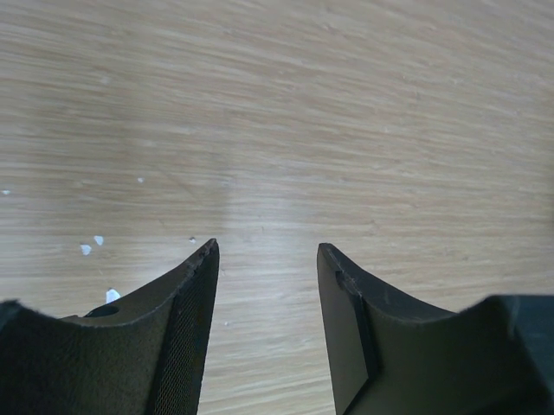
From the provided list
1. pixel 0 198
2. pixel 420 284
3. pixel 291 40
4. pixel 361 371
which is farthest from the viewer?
pixel 420 284

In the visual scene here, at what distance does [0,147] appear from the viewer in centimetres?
21.2

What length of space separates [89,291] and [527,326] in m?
0.265

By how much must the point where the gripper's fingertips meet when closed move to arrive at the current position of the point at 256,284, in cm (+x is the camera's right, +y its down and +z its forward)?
(-1.5, 4.6, 14.1)

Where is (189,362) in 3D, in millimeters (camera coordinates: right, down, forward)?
(-25, 43, 94)

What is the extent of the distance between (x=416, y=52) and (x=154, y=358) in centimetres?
36.1

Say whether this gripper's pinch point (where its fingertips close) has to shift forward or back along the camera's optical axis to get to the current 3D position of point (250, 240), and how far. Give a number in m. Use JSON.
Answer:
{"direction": "forward", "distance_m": 0.135}

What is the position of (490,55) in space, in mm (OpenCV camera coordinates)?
(236, -171, 373)

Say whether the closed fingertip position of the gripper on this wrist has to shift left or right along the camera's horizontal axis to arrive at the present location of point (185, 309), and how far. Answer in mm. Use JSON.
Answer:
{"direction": "left", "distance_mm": 21}

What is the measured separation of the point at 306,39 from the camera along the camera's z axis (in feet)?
0.939

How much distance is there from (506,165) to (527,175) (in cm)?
4.3

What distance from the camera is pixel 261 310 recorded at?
29.4 centimetres

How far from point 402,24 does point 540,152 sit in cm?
25.7

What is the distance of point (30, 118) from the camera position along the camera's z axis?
0.217 m

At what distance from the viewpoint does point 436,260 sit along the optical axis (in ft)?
1.216

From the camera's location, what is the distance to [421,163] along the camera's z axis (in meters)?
0.349

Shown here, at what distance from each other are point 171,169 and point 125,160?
33 millimetres

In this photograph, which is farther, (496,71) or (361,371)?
(496,71)

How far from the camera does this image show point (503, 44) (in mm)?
379

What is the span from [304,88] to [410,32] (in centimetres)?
13.3

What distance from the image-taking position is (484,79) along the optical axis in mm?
373

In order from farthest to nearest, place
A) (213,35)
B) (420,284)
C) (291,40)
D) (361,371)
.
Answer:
(420,284) > (291,40) > (213,35) > (361,371)

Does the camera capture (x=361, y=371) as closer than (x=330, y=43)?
Yes

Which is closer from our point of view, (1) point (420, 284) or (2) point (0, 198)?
(2) point (0, 198)

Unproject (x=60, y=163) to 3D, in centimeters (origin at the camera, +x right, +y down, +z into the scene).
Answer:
(-14.6, -3.1, 22.6)

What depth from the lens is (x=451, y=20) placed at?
346mm

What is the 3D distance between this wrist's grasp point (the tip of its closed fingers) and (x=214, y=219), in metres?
0.130
